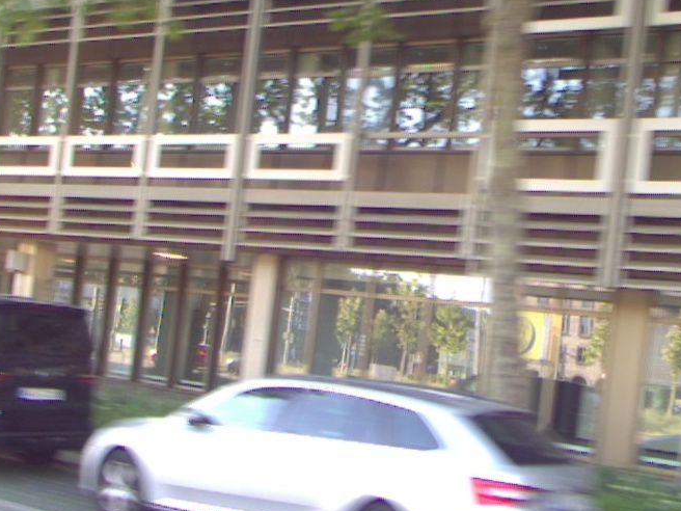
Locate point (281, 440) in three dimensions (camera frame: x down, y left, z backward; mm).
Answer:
(1409, 458, -8016)

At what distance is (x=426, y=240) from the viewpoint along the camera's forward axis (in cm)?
1743

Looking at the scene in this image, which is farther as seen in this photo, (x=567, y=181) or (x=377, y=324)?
(x=377, y=324)

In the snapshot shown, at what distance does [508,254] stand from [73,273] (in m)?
22.4

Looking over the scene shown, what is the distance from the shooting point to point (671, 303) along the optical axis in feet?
55.5

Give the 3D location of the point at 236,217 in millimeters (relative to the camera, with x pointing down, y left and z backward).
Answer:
(-654, 1951, -19701)

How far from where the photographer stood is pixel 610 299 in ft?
55.7

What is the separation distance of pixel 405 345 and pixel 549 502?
1808 cm

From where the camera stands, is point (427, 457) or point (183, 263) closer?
point (427, 457)

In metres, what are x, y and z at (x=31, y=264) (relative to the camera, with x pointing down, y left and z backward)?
(0.25, 7.36, -25.03)

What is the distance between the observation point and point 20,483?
10835 mm

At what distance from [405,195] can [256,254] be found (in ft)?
11.3

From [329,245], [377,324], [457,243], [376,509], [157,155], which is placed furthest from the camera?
[377,324]

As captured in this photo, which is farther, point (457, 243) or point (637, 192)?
point (457, 243)

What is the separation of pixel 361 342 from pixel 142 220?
5.63m

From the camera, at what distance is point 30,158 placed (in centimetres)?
2486

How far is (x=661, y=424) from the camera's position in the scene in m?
23.9

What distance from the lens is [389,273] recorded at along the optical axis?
19.9 meters

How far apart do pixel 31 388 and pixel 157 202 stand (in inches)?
413

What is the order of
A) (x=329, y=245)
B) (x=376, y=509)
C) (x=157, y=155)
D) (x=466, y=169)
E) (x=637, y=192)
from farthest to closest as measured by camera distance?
(x=157, y=155)
(x=329, y=245)
(x=466, y=169)
(x=637, y=192)
(x=376, y=509)

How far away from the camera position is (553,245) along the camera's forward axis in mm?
16195

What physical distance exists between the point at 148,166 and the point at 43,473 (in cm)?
1040

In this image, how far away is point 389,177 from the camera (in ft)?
63.3
